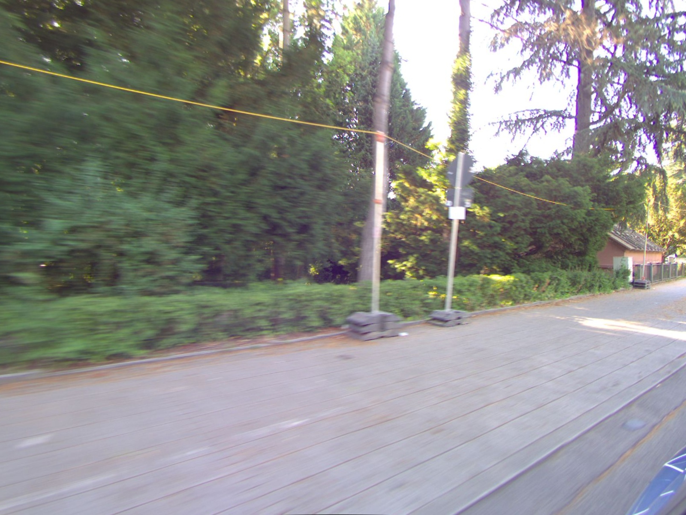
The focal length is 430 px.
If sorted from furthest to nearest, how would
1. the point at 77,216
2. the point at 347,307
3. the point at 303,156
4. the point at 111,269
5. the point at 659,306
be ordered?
the point at 659,306, the point at 303,156, the point at 347,307, the point at 111,269, the point at 77,216

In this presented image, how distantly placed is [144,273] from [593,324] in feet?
25.7

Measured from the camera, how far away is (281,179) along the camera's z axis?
7415mm

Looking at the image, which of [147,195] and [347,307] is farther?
[347,307]

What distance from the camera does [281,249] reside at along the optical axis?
26.5 feet

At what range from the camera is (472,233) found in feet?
38.4

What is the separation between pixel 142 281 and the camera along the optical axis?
557 cm

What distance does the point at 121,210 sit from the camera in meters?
5.35

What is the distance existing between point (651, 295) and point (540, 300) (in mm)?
5449

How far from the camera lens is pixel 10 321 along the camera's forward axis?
4.06m

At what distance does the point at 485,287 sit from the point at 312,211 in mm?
4185

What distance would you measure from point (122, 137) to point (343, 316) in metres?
3.96

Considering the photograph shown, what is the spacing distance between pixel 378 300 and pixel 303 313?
1.55m

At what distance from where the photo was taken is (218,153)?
6694 millimetres

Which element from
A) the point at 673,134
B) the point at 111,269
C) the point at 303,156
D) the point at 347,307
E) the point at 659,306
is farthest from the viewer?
the point at 673,134

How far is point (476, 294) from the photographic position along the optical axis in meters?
9.11

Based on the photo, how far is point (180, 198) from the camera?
6.59 metres

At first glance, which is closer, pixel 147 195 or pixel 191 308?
pixel 191 308

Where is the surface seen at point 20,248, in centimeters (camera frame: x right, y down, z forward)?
(-373, -10, 487)

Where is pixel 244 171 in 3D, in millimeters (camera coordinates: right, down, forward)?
(-1687, -1402, 7210)

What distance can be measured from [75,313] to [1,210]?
1889 mm

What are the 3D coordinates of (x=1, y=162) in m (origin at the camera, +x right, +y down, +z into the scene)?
(-4.14, -1.10, 5.08)

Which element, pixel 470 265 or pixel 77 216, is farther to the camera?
pixel 470 265
